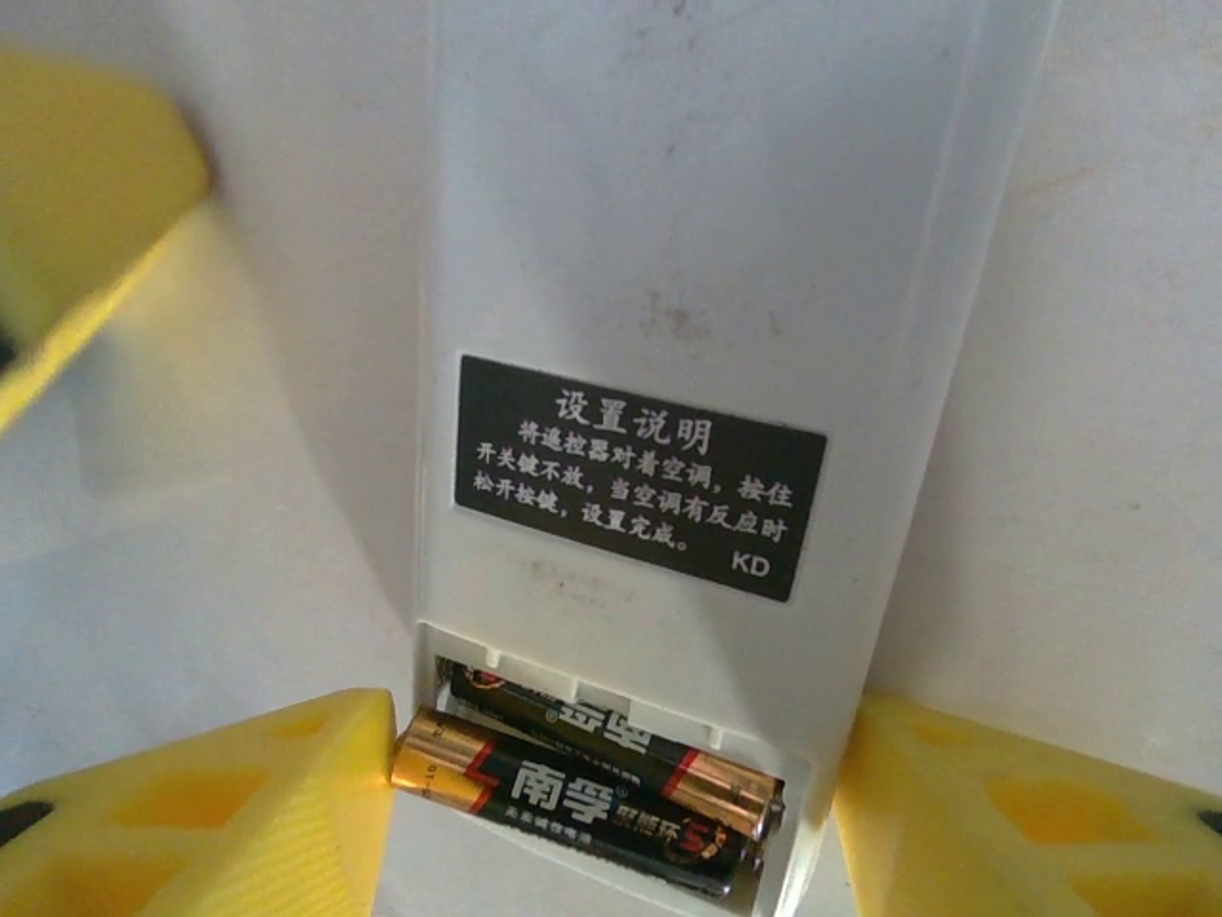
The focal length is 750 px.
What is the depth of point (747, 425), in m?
0.066
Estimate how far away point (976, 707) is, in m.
0.084
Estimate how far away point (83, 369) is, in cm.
12.5
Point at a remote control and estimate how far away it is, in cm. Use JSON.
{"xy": [707, 230], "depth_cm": 6.3}
